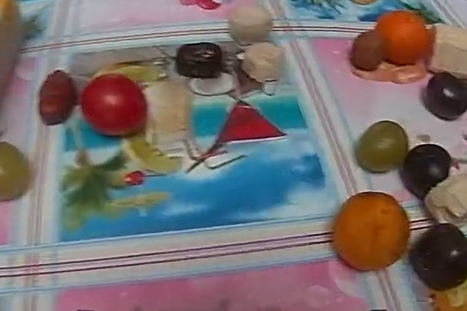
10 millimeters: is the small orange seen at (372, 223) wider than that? Yes.
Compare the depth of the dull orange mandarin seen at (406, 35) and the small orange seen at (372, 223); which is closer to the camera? Closer: the small orange
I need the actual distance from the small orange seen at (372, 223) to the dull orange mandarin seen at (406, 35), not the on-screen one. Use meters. Just about 0.145 meters.
